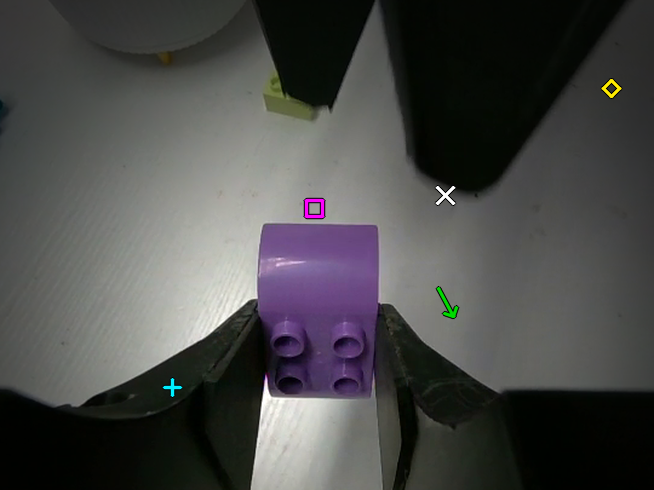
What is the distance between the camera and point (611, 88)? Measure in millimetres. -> 329 mm
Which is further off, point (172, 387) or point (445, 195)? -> point (445, 195)
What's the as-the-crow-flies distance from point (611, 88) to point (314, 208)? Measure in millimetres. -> 226 mm
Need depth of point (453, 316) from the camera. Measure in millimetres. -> 280 mm
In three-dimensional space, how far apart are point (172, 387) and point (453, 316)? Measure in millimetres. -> 225 mm
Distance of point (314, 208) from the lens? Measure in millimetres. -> 304 mm
